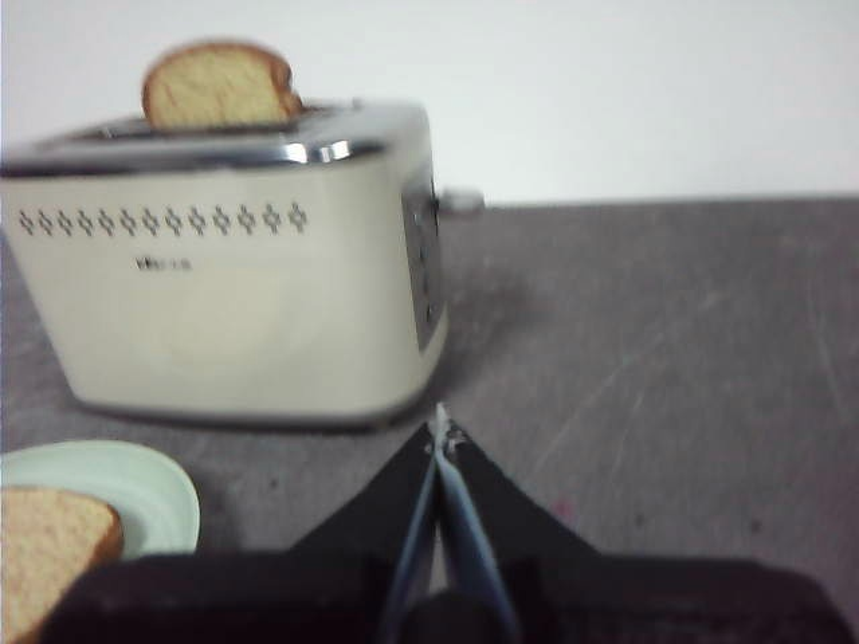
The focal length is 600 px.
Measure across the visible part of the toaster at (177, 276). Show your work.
Real size ≈ 24.5 cm
Edges: (28, 288), (439, 257)
Size in pixels = √((439 - 28)² + (288 - 257)²) = 412 px
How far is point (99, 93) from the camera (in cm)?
79.4
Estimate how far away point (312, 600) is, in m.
0.05
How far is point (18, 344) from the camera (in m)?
0.53
